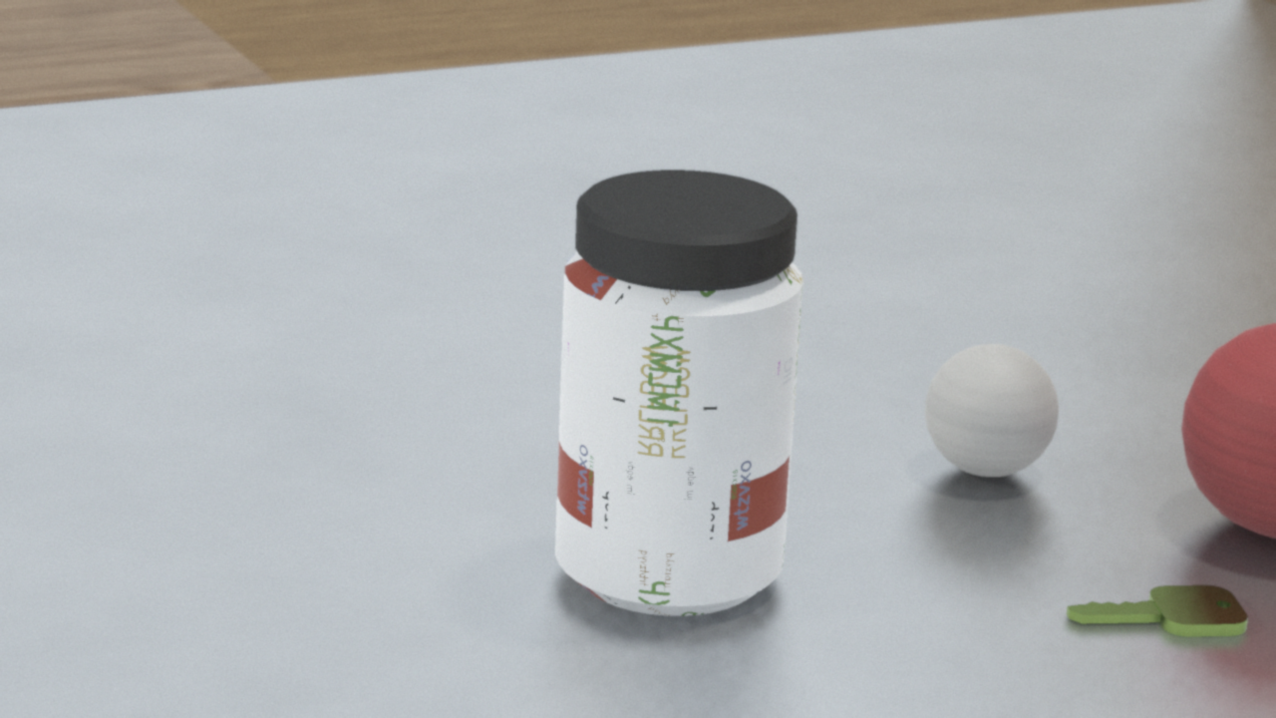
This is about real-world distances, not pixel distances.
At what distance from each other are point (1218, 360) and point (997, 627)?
0.365 feet

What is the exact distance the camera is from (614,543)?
0.700 m

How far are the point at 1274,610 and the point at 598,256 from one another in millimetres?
212

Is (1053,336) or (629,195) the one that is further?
(1053,336)

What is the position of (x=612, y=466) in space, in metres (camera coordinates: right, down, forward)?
(-0.007, 0.028, 0.692)

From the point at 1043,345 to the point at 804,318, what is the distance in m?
0.082

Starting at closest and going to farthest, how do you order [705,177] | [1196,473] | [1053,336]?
[705,177]
[1196,473]
[1053,336]

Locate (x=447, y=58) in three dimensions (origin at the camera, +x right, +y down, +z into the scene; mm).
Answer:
(-262, -413, 3660)

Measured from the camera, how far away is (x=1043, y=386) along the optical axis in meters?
0.787

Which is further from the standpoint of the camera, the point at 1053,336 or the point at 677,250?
the point at 1053,336

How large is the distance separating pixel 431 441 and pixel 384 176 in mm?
260

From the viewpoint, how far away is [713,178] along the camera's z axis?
0.713 metres

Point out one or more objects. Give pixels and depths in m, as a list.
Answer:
- ball (991, 410): 0.780 m
- key (1173, 611): 0.717 m

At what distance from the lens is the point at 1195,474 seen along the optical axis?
0.764 m

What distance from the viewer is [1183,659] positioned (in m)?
0.699

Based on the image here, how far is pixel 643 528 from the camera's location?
27.35 inches

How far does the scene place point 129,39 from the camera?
7.237 feet

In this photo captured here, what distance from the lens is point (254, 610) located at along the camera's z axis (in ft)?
2.306
